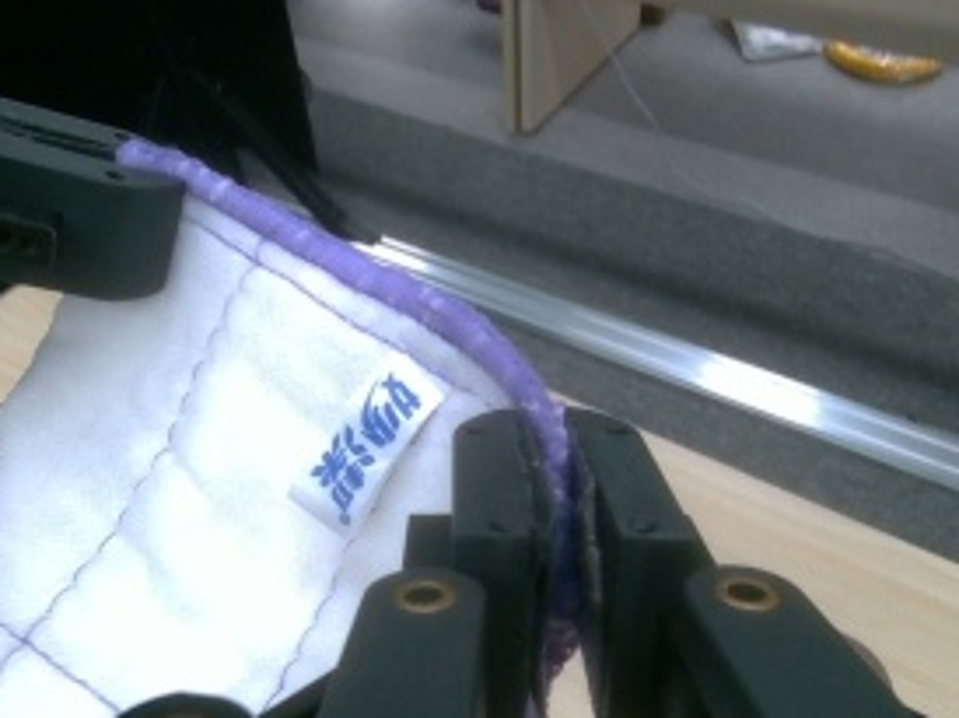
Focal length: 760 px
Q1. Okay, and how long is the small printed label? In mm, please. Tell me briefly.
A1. 28 mm.

